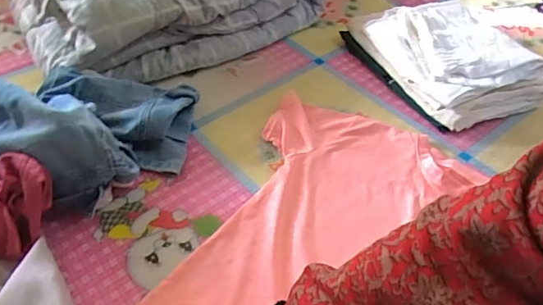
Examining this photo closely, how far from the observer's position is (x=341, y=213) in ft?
2.194

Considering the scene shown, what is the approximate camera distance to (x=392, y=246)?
325 millimetres

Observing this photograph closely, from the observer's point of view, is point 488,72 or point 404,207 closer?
point 404,207

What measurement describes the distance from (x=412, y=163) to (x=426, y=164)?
20 millimetres

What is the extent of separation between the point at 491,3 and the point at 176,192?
0.888 metres

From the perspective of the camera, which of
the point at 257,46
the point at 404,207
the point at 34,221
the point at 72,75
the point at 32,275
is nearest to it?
the point at 32,275

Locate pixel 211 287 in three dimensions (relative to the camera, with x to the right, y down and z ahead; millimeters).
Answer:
(-77, 172, 585)

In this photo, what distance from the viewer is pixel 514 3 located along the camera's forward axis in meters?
1.123

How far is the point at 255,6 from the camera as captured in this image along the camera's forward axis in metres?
0.919

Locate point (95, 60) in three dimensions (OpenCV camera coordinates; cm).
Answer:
(-30.8, -16.2, 79.7)

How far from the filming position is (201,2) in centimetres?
84.4

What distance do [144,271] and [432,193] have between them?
16.81 inches

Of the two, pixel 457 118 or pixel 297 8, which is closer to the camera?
pixel 457 118

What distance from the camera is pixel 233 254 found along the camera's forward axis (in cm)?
61.0

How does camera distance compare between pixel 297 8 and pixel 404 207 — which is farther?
pixel 297 8

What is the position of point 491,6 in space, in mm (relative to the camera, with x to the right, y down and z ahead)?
(517, -344, 1109)

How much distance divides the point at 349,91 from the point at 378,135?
0.126m

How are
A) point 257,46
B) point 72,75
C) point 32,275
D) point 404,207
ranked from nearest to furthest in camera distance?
point 32,275 < point 404,207 < point 72,75 < point 257,46

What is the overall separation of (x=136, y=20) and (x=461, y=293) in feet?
2.259

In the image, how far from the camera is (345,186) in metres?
0.703

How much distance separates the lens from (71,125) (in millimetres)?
603

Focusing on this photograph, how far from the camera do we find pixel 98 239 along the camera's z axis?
63.0cm

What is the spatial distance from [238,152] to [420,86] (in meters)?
0.341
